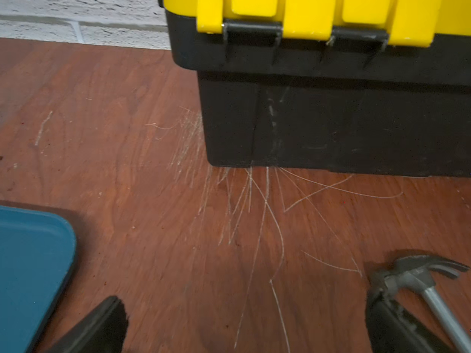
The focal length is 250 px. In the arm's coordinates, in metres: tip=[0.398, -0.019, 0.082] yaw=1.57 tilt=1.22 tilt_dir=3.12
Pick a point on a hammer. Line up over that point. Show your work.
Hammer: pixel (419, 275)
Where the gripper would land: (245, 348)
Gap right in the picture ≈ 0.109 m
Gap up in the picture ≈ 0.035 m
Picture right, in the arm's axes = (cos(yaw), sin(yaw)) = (cos(1.57), sin(1.57)) = (0.001, 1.000)
Picture up, in the arm's axes = (-sin(yaw), cos(yaw)) = (-1.000, 0.001)
Move = gap right · picture right + gap up · picture up = 0.109 · (0.001, 1.000) + 0.035 · (-1.000, 0.001) = (-0.035, 0.109) m
New position = tip + move = (0.398, -0.019) + (-0.035, 0.109) = (0.363, 0.090) m
Distance to move = √((-0.035)² + 0.109²) = 0.114 m
Lined up already (within 0.02 m)? 0.114 ≥ 0.02, so no
